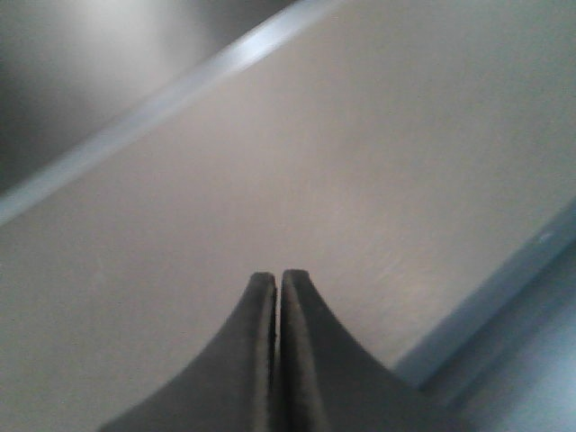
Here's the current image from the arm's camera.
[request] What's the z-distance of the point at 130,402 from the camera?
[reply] Depth: 258 millimetres.
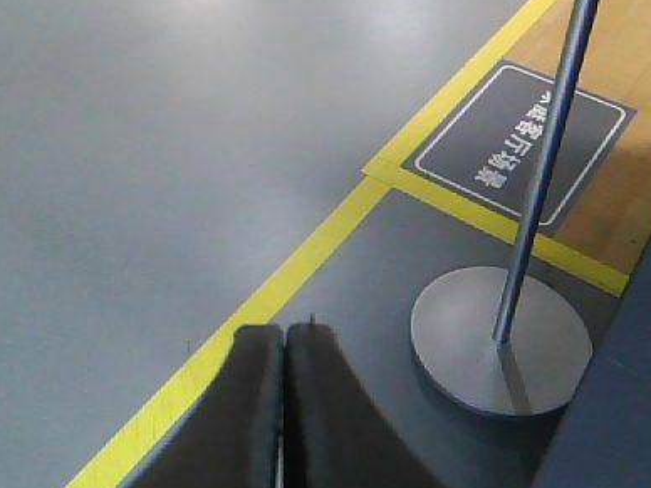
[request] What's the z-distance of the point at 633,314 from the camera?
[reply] Depth: 608 millimetres.
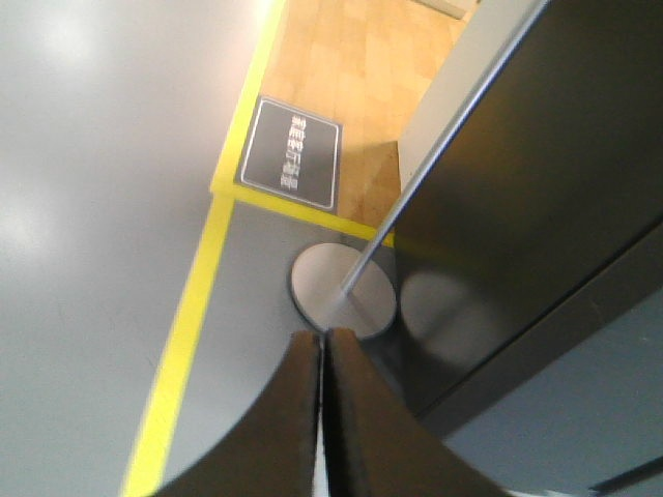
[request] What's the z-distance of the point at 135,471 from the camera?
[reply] Depth: 900 millimetres.
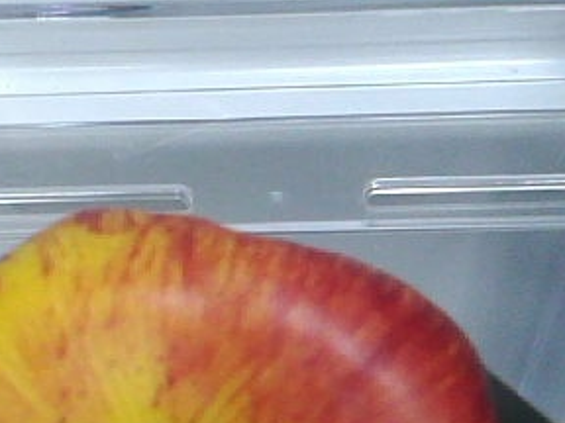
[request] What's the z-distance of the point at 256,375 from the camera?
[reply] Depth: 88 millimetres.
